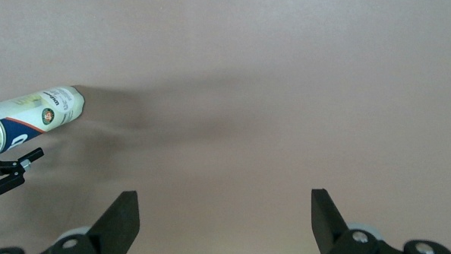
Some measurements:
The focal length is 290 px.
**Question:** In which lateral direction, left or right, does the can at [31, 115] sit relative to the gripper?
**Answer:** left

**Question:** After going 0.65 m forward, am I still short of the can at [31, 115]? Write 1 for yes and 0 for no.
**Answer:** 0

